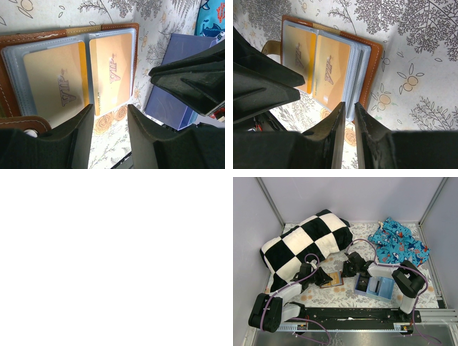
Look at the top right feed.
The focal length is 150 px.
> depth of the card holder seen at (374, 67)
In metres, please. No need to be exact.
Estimated at 0.15 metres.
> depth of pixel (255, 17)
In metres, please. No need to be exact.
Estimated at 0.28 metres.
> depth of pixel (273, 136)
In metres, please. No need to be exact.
Estimated at 0.03 metres.
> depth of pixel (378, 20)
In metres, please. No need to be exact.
Estimated at 0.15 metres.
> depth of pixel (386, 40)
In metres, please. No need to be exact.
Estimated at 0.15 metres.
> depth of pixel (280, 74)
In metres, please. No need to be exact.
Estimated at 0.20 metres.
